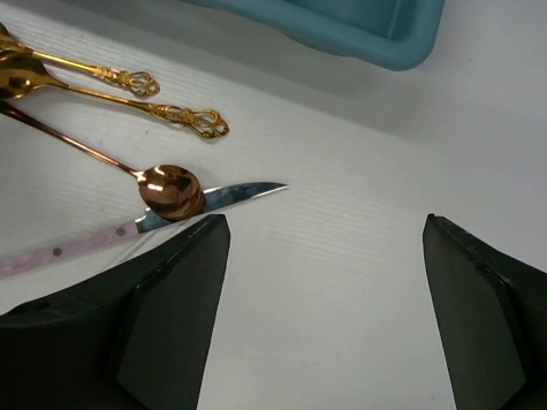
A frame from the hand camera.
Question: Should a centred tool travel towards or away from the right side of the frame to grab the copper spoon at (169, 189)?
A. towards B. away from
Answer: B

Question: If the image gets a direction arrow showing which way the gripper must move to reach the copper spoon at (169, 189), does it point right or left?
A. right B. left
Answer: B

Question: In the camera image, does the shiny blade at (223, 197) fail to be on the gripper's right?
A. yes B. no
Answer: A

